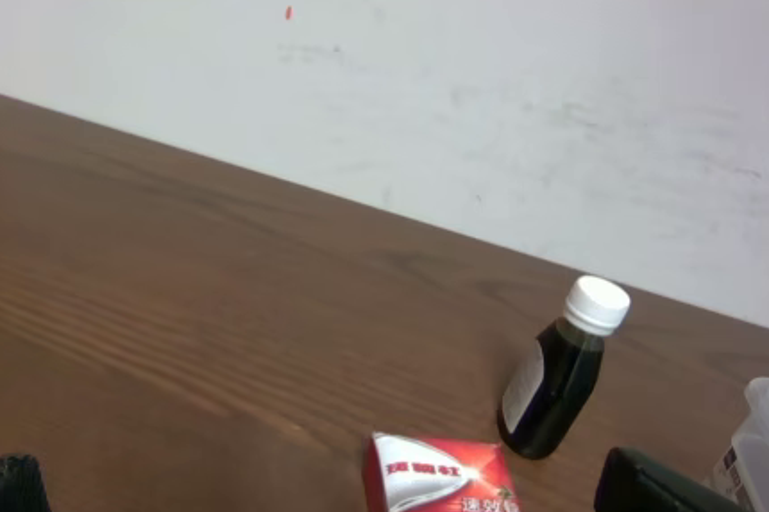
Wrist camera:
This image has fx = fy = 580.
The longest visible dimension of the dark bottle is 0.115 metres.
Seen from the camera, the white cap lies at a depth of 0.308 metres.
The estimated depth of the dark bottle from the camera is 0.328 metres.
